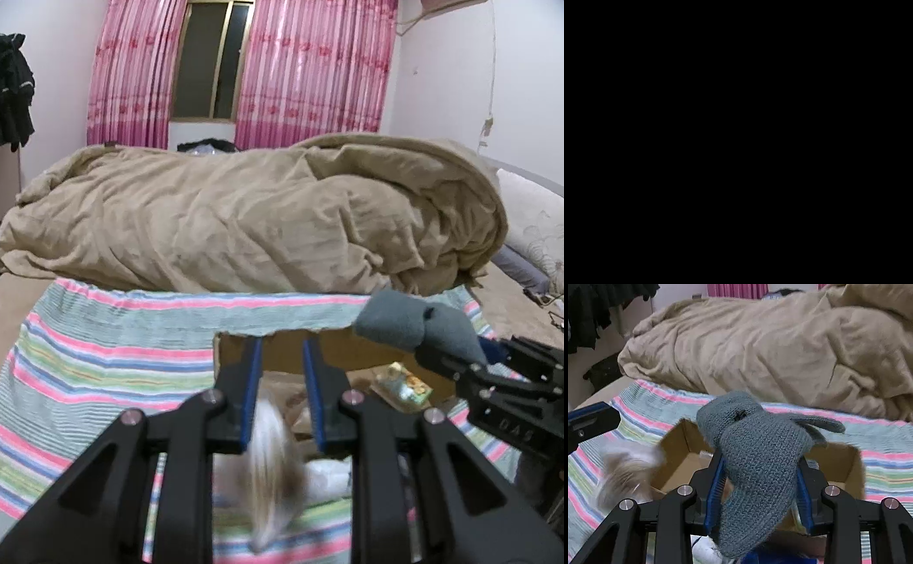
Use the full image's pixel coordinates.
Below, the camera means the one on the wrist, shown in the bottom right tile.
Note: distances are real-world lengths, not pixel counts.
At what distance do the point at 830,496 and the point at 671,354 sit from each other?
56.8 cm

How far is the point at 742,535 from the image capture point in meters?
0.085

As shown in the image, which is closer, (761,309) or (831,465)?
(831,465)

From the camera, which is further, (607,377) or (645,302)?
(645,302)

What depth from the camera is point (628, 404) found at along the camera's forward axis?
1.469ft

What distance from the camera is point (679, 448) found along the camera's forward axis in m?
0.303

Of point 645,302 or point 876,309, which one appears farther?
point 645,302

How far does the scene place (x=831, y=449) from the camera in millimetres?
229

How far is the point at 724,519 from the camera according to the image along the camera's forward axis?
0.301 feet

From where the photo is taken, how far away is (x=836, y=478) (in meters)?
0.247

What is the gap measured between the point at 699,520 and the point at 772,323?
494mm

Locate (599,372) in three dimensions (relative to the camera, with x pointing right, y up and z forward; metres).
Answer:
(-1.139, 0.366, 1.294)

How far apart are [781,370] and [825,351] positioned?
9.5 centimetres

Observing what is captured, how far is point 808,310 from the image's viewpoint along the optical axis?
474 mm

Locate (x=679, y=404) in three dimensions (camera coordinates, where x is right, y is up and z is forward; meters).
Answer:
(-0.140, 0.042, 0.446)

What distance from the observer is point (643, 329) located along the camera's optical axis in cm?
64.6

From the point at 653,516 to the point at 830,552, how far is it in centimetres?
6.5
